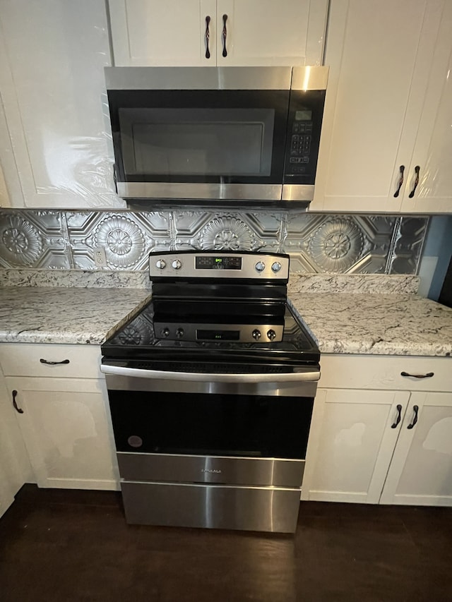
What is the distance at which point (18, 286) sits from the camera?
1663mm

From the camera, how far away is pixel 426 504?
1.31 meters

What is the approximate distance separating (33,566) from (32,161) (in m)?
1.73

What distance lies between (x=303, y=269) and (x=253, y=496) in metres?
1.16

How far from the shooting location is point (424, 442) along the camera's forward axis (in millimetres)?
1196

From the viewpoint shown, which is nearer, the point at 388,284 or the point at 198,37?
the point at 198,37

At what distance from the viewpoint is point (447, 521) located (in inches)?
52.8

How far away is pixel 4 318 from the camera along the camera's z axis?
3.93ft

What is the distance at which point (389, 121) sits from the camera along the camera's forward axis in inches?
44.6

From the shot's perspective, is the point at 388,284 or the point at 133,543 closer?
the point at 133,543

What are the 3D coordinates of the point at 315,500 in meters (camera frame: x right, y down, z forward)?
(0.44, 0.98, 1.36)

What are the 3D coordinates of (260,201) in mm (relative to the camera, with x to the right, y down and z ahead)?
(150, -427, 1187)

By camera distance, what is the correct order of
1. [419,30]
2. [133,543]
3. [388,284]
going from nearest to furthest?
1. [419,30]
2. [133,543]
3. [388,284]

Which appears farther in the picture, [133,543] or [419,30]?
[133,543]

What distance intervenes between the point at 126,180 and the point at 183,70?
0.45 m

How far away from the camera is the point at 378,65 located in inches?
42.1

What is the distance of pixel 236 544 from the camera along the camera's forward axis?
124 centimetres

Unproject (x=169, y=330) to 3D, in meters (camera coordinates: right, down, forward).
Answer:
(-0.24, 0.13, 1.17)

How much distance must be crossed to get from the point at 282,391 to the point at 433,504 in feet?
3.47

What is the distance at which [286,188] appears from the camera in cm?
112

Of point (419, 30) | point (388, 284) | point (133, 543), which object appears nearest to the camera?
point (419, 30)

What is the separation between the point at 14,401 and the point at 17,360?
0.70 ft

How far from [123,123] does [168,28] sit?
38 centimetres
